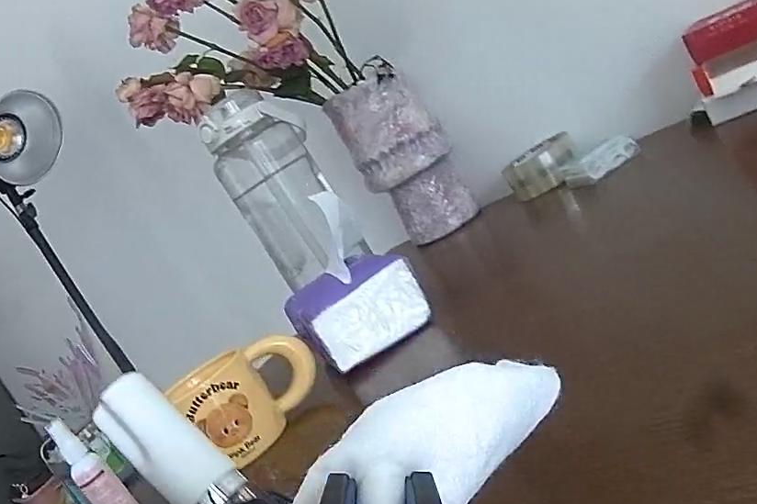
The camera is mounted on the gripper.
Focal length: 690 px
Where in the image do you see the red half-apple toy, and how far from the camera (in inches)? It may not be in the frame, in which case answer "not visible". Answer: not visible
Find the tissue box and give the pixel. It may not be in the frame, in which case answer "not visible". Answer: (366, 317)
